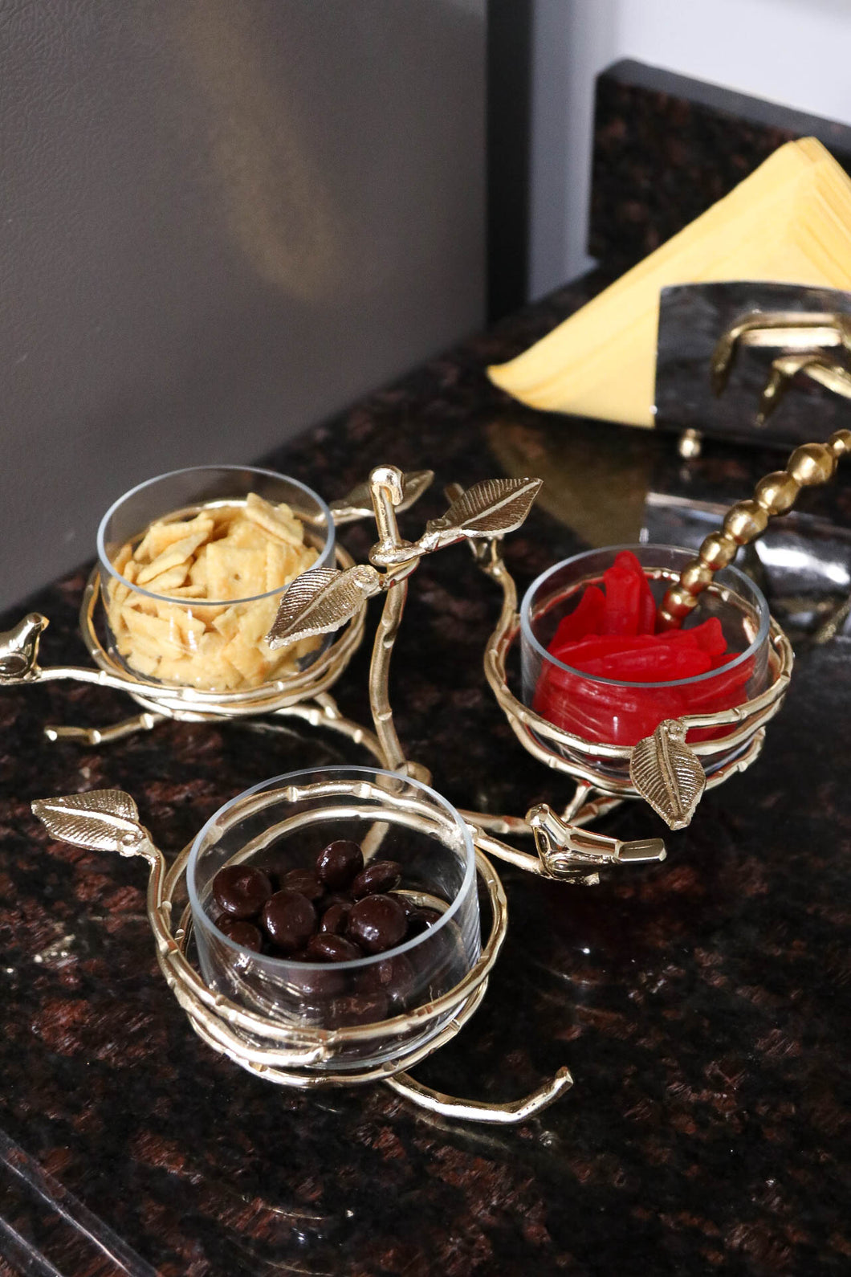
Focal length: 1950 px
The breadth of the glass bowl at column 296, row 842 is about 11.3 centimeters.
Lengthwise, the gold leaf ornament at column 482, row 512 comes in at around 5.0 centimeters.
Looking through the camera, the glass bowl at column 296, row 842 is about 76.1 centimeters away.
